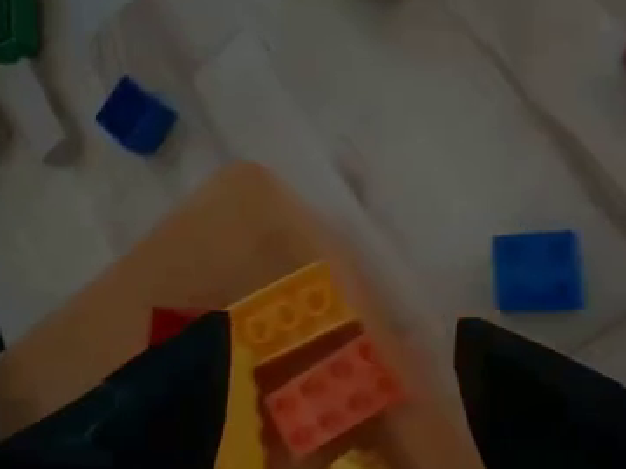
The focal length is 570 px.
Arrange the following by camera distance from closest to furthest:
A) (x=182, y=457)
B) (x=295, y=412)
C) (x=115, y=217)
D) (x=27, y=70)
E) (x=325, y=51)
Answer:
(x=182, y=457)
(x=295, y=412)
(x=325, y=51)
(x=115, y=217)
(x=27, y=70)

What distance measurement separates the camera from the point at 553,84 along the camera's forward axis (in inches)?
10.14

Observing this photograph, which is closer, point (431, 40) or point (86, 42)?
point (431, 40)

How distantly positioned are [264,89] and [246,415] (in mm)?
171

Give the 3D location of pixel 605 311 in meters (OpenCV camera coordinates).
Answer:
(0.121, 0.032, 0.237)

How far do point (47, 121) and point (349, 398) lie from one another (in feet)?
0.841

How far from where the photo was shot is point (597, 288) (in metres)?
0.240

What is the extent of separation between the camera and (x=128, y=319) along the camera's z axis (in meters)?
0.295

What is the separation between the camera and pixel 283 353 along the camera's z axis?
26.0 cm

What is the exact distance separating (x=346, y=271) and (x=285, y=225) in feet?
0.145

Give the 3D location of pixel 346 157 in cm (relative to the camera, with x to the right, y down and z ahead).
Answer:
(1.6, -3.9, 28.9)

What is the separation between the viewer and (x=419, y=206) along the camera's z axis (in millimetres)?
272

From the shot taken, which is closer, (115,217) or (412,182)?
(412,182)

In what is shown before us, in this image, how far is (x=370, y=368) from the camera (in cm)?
24.7

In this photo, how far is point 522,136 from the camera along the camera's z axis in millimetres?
259

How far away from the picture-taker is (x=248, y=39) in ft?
1.054
